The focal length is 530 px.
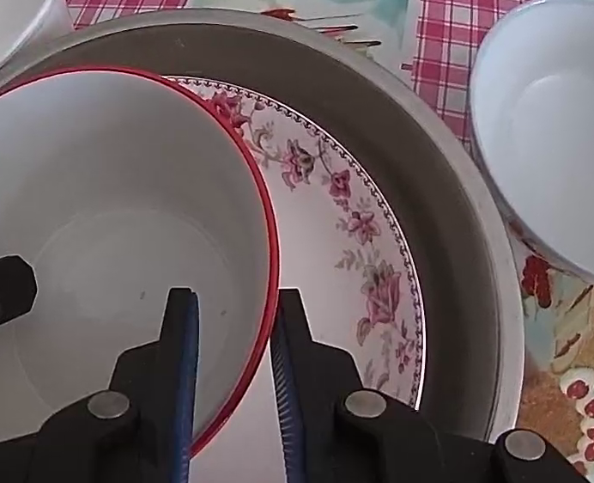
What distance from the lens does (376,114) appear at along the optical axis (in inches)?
6.46

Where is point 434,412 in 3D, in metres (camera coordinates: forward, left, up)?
(0.136, -0.038, -0.047)

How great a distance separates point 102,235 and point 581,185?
178 mm

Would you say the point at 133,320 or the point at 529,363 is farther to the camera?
the point at 529,363

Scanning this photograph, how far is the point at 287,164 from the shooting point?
0.175 metres

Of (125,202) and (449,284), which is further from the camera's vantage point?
(125,202)

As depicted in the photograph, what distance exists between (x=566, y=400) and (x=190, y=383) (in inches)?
6.22

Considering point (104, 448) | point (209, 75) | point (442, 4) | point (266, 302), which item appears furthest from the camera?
point (442, 4)

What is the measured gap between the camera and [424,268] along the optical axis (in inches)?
5.89

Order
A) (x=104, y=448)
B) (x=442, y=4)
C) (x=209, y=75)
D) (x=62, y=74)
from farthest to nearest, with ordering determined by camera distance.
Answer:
(x=442, y=4) > (x=209, y=75) > (x=62, y=74) > (x=104, y=448)

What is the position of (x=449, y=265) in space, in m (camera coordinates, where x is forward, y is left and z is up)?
(0.148, -0.044, -0.008)

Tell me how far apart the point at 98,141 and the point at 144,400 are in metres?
0.096

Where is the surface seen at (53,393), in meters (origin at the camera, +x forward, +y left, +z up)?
(0.157, 0.078, -0.053)

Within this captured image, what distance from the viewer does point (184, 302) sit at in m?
0.114

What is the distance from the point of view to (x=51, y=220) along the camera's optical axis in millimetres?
167

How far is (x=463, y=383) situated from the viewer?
0.449 feet

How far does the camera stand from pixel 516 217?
152 millimetres

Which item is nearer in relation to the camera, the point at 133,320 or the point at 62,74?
the point at 62,74

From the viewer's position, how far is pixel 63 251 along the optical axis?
170 millimetres

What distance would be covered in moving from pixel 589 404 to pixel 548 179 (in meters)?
0.091

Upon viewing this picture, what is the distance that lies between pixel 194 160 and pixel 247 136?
38 mm

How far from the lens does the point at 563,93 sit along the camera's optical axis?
191 millimetres

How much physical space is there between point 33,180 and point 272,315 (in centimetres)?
9.7
